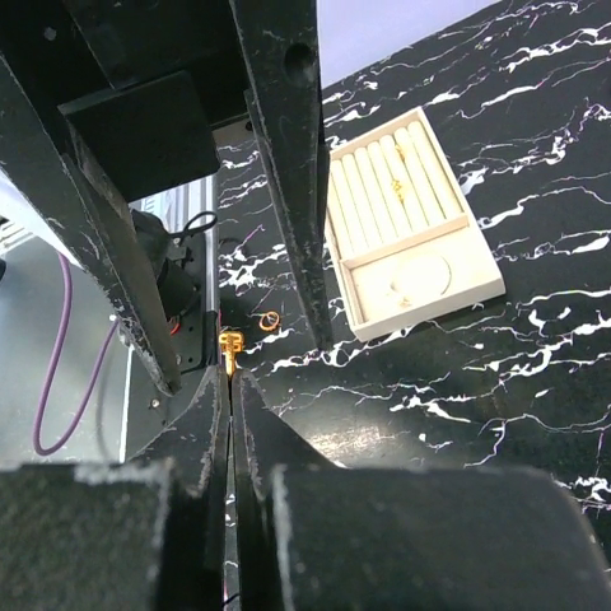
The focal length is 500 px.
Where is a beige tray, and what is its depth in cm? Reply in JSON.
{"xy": [414, 261], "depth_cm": 48.0}
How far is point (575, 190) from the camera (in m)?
0.431
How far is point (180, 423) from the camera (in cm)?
9.9
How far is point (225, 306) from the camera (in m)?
0.589
